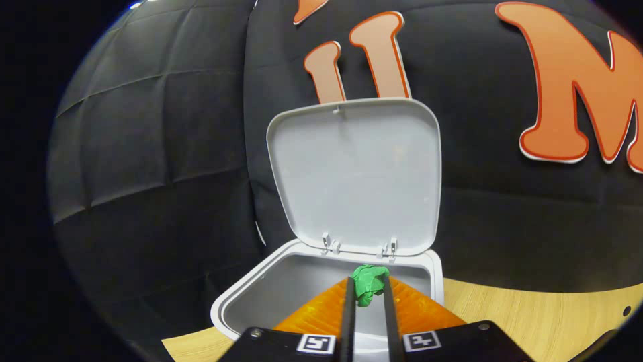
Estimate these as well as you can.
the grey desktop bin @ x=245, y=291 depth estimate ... 0.195 metres.
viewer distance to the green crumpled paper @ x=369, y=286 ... 0.130 metres.
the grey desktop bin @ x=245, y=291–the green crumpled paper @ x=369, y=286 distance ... 0.144 metres.
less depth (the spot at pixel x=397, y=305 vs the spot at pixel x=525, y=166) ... The spot at pixel x=397, y=305.
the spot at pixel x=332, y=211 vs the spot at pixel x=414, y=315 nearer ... The spot at pixel x=414, y=315.
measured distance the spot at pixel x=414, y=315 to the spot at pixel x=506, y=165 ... 0.292 metres.
